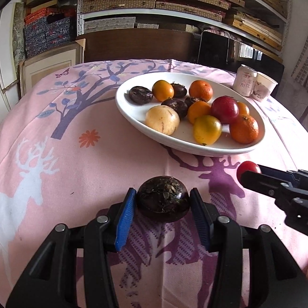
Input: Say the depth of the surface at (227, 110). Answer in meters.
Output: Estimated at 0.160 meters.
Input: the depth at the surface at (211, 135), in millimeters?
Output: It's 159 millimeters away.
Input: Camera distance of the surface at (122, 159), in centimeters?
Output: Looks like 16.7 centimeters.
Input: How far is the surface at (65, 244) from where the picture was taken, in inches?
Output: Roughly 2.2 inches.
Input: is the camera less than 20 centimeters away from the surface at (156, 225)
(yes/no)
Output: Yes
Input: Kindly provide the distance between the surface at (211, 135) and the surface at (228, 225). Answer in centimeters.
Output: 11.4 centimeters or so.
